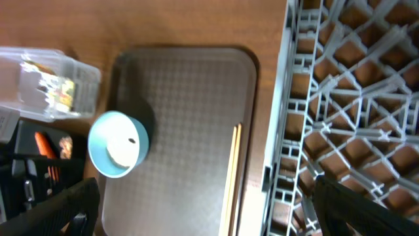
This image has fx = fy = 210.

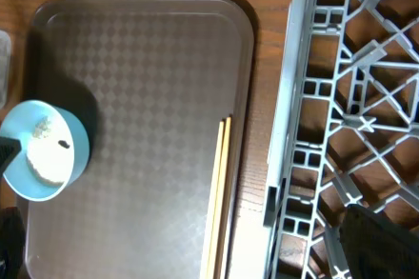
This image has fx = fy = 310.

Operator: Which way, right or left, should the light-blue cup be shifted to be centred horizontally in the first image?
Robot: right
